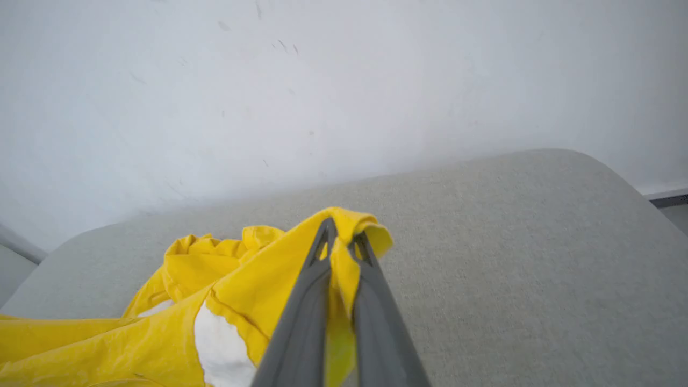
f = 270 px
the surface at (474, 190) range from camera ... 36cm
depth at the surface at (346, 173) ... 59cm
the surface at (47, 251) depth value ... 90cm
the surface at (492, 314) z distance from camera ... 24cm
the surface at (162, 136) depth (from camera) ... 54cm
